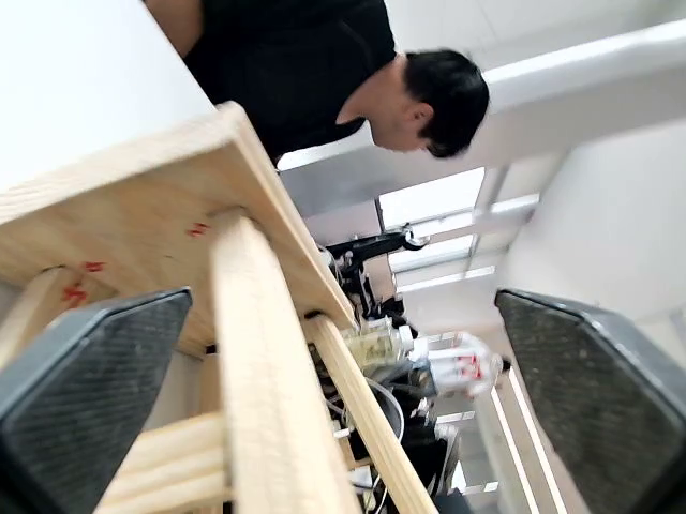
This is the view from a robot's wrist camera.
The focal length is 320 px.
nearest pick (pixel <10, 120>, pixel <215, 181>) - pixel <215, 181>
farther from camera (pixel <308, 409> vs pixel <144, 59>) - pixel <144, 59>
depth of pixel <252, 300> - 116 millimetres
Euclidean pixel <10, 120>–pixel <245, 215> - 174 millimetres
